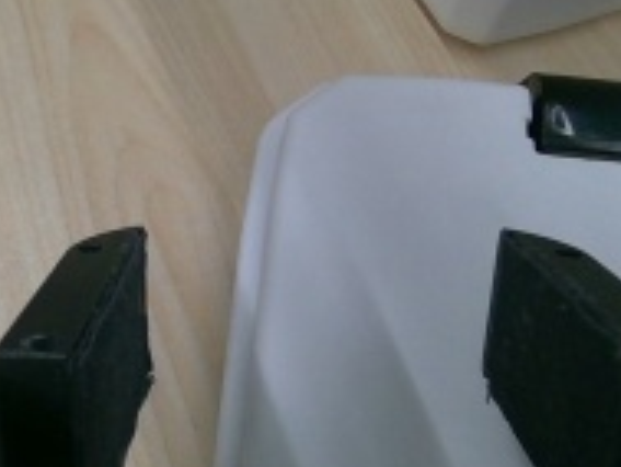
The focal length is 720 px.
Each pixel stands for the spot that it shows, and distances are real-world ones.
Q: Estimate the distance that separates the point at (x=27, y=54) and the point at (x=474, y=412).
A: 13.8 centimeters
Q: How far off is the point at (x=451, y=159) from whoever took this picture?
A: 15.2 centimeters
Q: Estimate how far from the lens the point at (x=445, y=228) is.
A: 14.6 centimeters
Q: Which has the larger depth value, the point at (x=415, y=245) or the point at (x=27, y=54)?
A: the point at (x=27, y=54)
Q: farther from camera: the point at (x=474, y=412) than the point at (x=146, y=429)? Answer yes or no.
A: no
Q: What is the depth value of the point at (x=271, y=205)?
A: 14.7 centimeters
